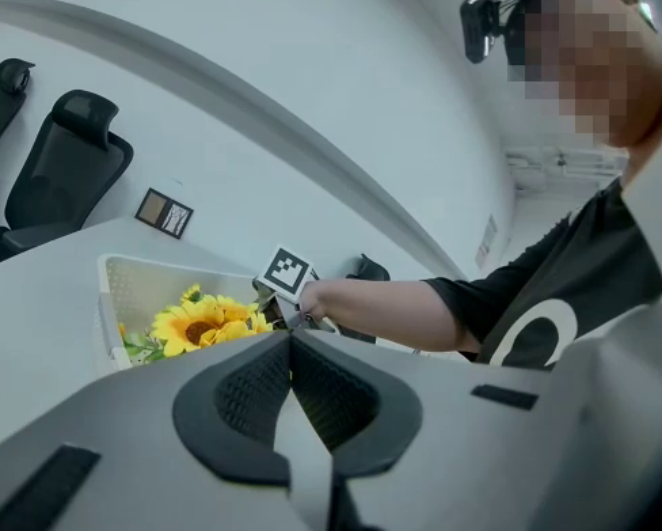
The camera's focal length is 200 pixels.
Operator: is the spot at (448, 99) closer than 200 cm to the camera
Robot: Yes
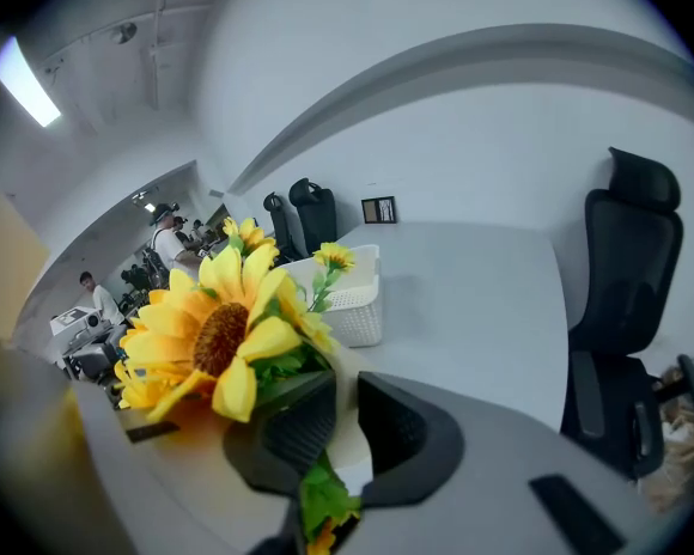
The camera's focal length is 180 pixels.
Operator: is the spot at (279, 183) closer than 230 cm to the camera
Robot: Yes
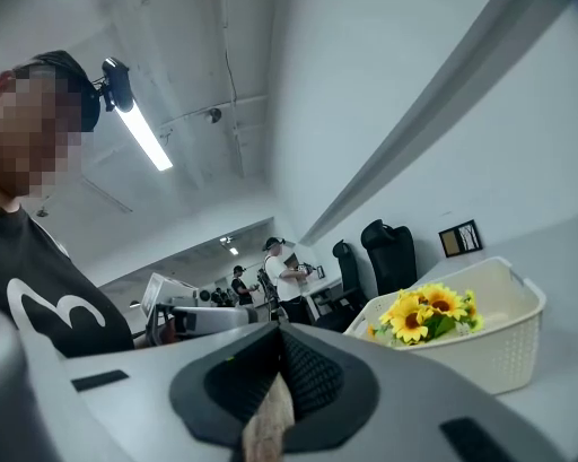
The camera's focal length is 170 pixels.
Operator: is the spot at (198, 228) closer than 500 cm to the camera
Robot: Yes
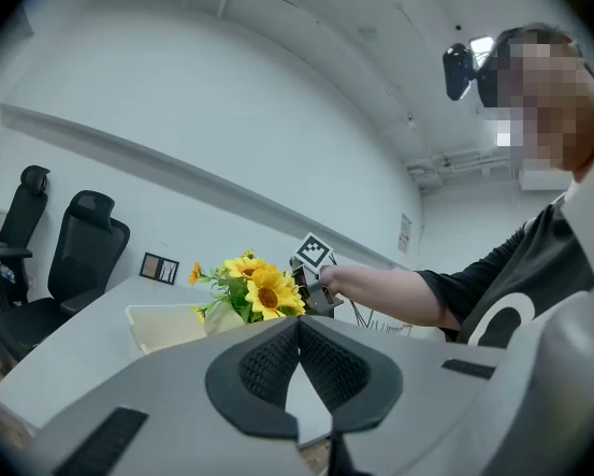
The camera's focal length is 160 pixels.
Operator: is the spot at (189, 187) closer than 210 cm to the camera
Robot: Yes
